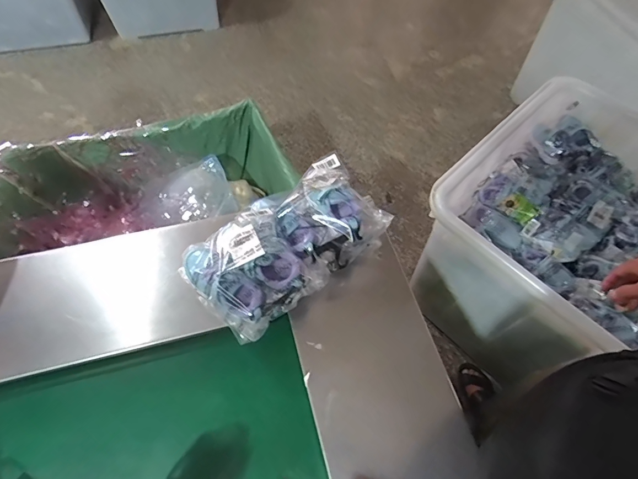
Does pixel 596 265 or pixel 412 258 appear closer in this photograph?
pixel 596 265

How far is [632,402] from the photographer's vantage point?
36.9 centimetres

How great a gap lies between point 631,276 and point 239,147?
1.05m

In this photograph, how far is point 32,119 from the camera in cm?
191.1

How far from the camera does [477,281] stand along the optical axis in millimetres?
1099

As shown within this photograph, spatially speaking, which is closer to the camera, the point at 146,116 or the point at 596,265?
the point at 596,265

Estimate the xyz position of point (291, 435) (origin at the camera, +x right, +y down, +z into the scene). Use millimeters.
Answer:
(-45, 327, 629)

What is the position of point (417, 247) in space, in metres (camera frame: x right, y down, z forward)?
(0.432, 0.035, 1.657)

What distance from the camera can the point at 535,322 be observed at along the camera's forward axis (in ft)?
3.14

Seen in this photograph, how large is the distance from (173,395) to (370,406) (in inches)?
13.42

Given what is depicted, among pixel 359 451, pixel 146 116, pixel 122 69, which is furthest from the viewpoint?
pixel 122 69

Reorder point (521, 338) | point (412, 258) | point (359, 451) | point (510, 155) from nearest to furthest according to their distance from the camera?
point (359, 451)
point (521, 338)
point (510, 155)
point (412, 258)

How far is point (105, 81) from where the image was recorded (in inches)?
81.27

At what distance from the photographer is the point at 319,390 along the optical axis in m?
0.65

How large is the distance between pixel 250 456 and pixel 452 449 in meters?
0.33

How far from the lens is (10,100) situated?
1973 millimetres

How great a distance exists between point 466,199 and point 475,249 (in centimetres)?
33.3

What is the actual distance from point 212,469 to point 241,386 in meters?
0.13

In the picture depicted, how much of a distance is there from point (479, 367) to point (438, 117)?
1334 mm

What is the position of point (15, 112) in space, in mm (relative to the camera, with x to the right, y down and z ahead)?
(-1566, -652, 1929)

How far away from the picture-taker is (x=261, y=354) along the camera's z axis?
677 millimetres

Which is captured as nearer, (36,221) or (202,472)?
(202,472)

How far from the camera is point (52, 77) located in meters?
2.06
